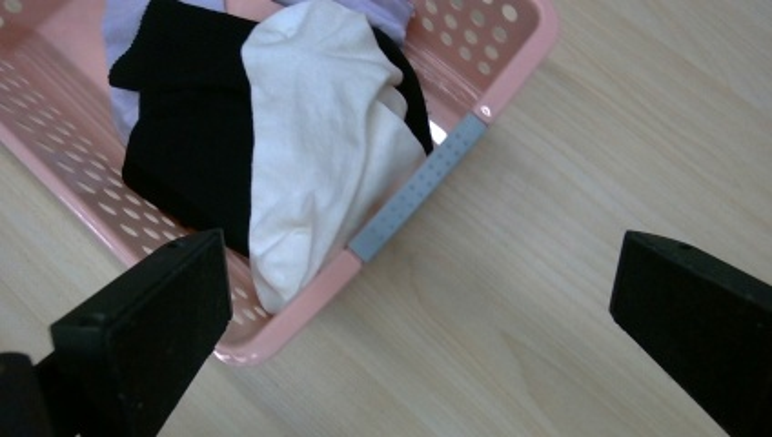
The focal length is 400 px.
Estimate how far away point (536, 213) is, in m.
0.25
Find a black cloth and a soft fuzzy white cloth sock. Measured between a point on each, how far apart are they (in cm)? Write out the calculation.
Black cloth: at (192, 141), depth ≈ 22.3 cm
Soft fuzzy white cloth sock: at (339, 150), depth ≈ 19.0 cm
Difference across the image ≈ 8.8 cm
Depth difference = 22.3 − 19.0 = 3.3 cm
Distance = √(difference across the image² + depth difference²) = √(8.8² + 3.3²) = 9.4 cm
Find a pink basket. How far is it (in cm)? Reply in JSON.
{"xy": [481, 40], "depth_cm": 22.2}
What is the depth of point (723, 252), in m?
0.24
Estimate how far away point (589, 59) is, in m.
0.26
